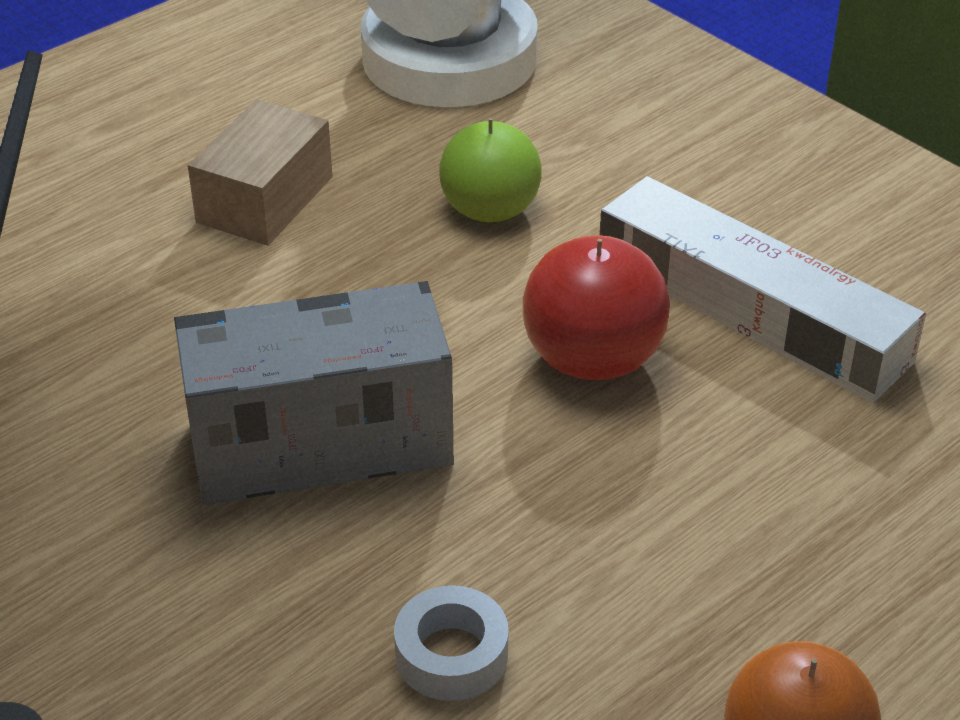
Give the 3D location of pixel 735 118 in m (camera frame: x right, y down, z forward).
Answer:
(0.173, -0.163, 1.163)

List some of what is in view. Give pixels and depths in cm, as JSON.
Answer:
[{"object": "box", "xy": [769, 289], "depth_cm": 96.9}]

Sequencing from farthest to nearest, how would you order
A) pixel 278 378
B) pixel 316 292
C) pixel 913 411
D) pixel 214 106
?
1. pixel 214 106
2. pixel 316 292
3. pixel 913 411
4. pixel 278 378

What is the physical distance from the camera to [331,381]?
2.822ft

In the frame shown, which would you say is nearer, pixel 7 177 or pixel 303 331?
pixel 7 177

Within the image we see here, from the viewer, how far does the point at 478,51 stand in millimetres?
1160

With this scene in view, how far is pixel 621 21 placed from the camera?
4.118ft

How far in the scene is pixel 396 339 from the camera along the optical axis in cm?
87.7

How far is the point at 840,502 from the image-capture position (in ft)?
2.954

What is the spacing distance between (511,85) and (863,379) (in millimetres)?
356

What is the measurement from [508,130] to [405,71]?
134 millimetres

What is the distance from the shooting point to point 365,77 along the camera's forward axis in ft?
3.938

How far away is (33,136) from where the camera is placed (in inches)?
45.19

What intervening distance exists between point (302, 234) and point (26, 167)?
0.199m

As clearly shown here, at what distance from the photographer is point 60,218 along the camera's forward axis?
1.081 m

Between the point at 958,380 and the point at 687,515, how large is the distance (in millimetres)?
192

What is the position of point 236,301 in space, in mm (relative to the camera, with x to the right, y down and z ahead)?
(-145, -35, 1021)

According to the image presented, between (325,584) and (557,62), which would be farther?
(557,62)
